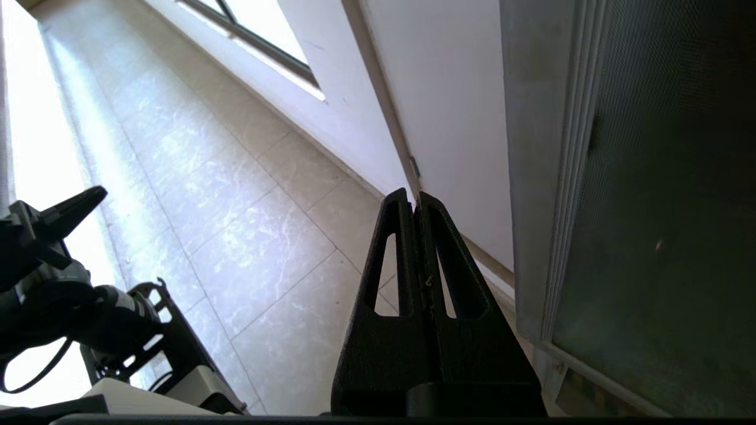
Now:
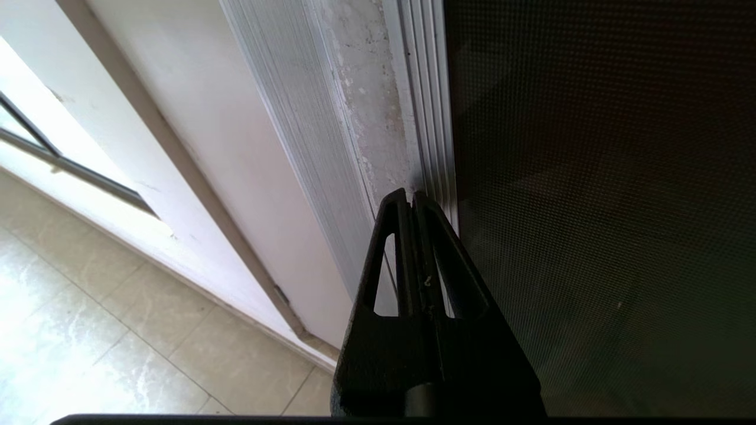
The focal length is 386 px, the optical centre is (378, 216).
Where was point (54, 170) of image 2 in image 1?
[230, 37]
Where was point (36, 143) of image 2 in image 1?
[219, 10]
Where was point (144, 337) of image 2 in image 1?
[288, 192]
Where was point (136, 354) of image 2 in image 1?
[282, 204]
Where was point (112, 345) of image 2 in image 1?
[264, 193]
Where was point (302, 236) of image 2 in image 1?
[454, 98]
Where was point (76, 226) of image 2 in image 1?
[240, 94]
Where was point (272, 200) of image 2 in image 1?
[434, 56]
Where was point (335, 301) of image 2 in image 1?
[468, 173]
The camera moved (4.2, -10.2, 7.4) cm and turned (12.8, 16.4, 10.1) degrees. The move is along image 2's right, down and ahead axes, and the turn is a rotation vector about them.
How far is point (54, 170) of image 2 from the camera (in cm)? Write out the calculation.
In image 1: (230, 37)
Lens distortion: small
Corrected for the turn = (230, 37) rotated by (-12.8, -16.4, -10.1) degrees = (75, 153)
Parallax in x = 75 - 54 = 21 px
Pixels from centre = 75 - 378 = -303 px
Depth = (focal length * move right - pixels from centre * move ahead) / parallax = (386 * 4.2 - (-303) * 7.4) / 21 = (1621.2 - (-2242.2)) / 21 = 3863.4 / 21 = 184.0 cm
